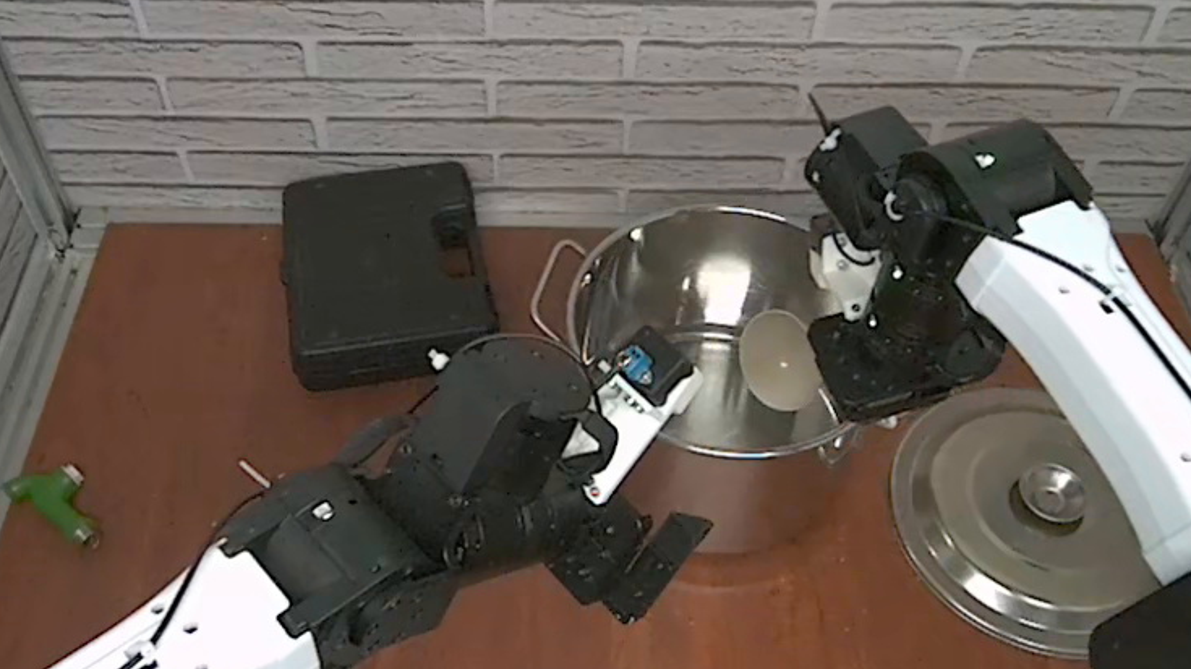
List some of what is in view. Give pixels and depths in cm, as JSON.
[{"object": "black plastic tool case", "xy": [360, 250], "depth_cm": 114.9}]
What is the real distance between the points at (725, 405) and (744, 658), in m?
0.254
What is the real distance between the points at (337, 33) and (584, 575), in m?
0.652
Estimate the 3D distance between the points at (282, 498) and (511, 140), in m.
0.734
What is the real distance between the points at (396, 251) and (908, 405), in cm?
56.2
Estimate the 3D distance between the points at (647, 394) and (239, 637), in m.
0.238
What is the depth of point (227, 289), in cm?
117.1
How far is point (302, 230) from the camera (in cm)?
117.7
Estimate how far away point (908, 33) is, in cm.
109.6
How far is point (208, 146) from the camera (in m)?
1.199
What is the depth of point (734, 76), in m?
1.133
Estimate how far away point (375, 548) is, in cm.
50.6
